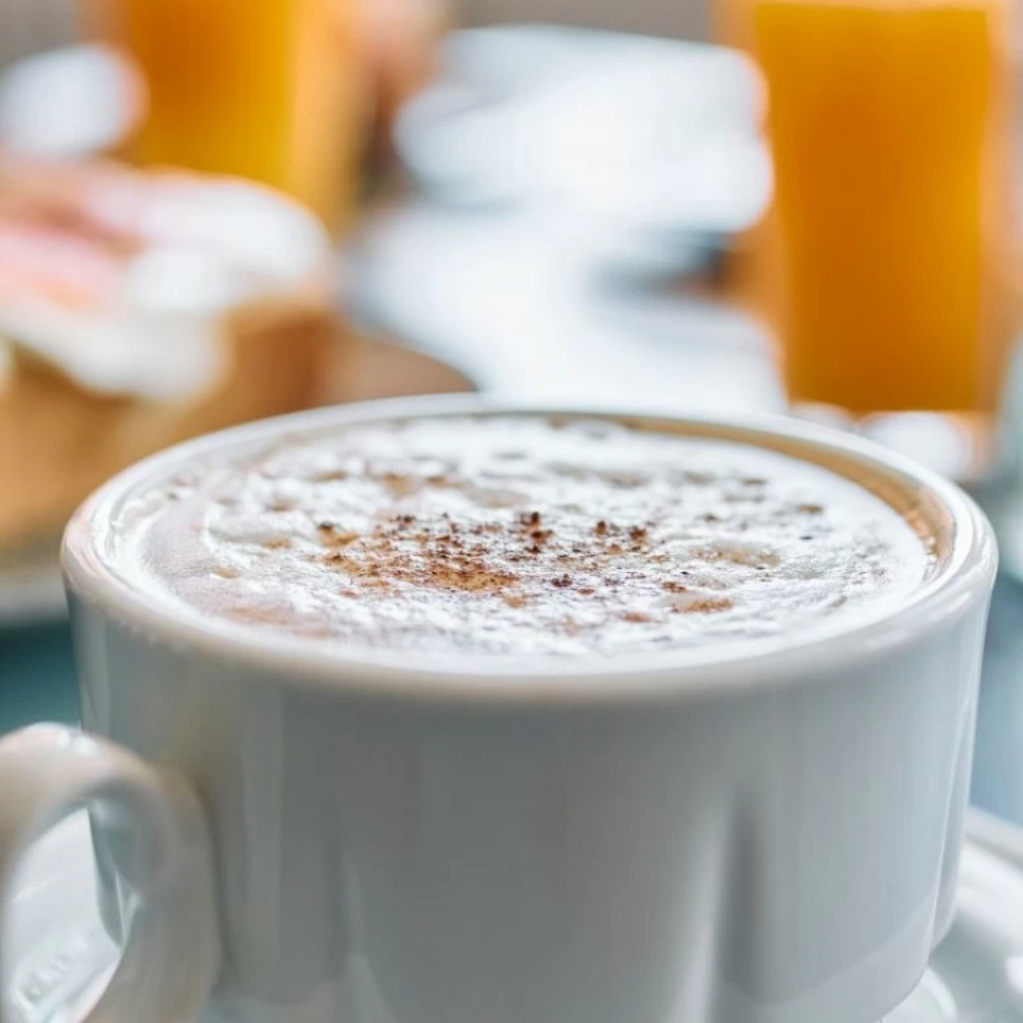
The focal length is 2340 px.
The cappuccino at (521,538): how long (m)? Reply in plain English. -> I make the cappuccino at (521,538) about 0.089 m.
Estimate the real-world distance between the cup rim at (546,670) and the cappuccino at (521,538). (in m) Reply in plain English. -> They're about 0.043 m apart.
What's the physical length of the cup rim at (546,670) (m)? Reply in plain English. -> Roughly 0.087 m at its longest.
Tell me how far into the scene the cappuccino at (521,538) sits, measured from the camera. (in m) Reply in plain English. -> Roughly 0.253 m.
